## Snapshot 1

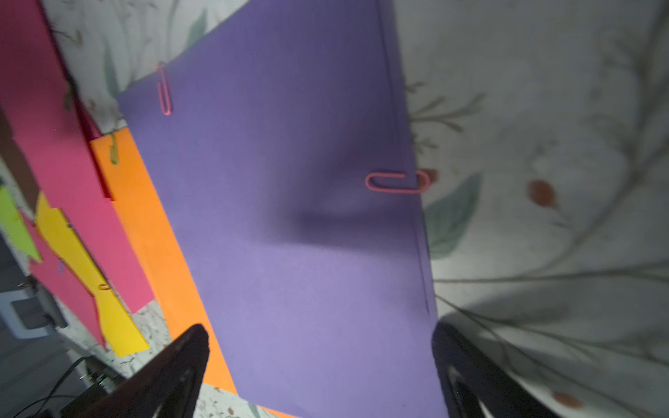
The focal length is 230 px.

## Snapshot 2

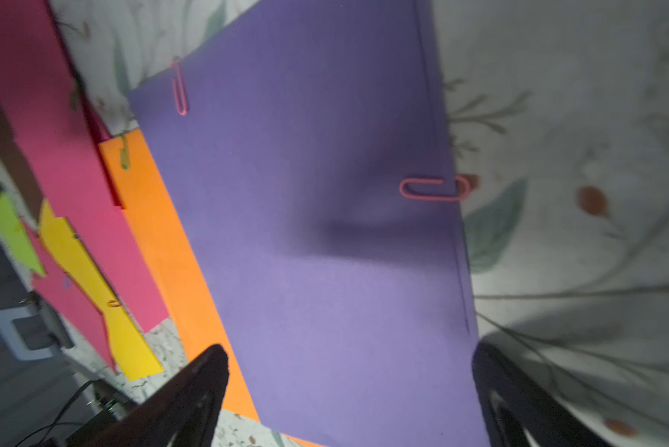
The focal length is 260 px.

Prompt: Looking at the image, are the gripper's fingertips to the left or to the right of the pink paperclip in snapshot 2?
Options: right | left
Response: right

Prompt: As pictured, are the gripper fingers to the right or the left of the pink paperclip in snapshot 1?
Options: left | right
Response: right

